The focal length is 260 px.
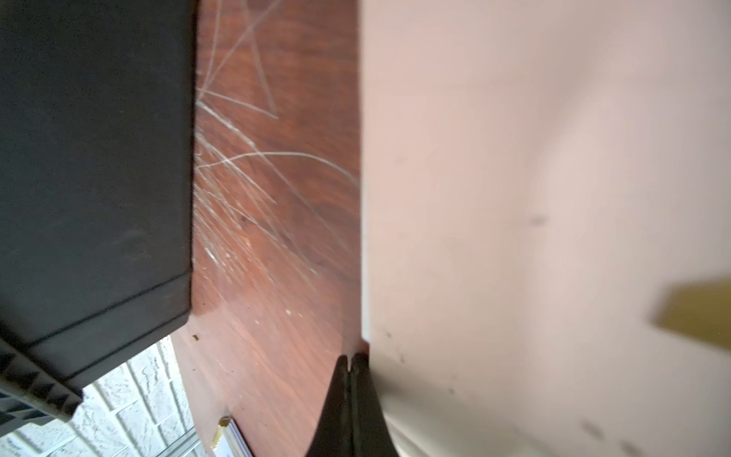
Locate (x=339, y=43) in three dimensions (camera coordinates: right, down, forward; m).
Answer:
(-0.006, -0.042, 0.062)

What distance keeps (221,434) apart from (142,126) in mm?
301

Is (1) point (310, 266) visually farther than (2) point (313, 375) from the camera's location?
No

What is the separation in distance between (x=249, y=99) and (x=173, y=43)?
0.033m

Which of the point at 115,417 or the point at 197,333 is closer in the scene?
the point at 197,333

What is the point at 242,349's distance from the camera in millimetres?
176

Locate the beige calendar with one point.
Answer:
(535,177)

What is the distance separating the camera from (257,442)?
0.224 metres

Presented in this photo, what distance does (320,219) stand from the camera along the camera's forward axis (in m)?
0.085

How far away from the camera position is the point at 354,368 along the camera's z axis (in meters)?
0.088

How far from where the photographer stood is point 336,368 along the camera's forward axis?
8.9 cm

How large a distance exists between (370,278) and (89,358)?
0.224 meters

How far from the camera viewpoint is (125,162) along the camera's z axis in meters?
0.102

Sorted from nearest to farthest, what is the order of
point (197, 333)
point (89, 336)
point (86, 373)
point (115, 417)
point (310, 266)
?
point (310, 266)
point (89, 336)
point (86, 373)
point (197, 333)
point (115, 417)

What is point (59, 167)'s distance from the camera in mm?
86

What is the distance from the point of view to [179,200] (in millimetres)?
138

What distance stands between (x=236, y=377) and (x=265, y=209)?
0.566 ft

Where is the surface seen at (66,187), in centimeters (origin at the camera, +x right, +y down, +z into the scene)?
(-11.4, -1.4, 9.1)
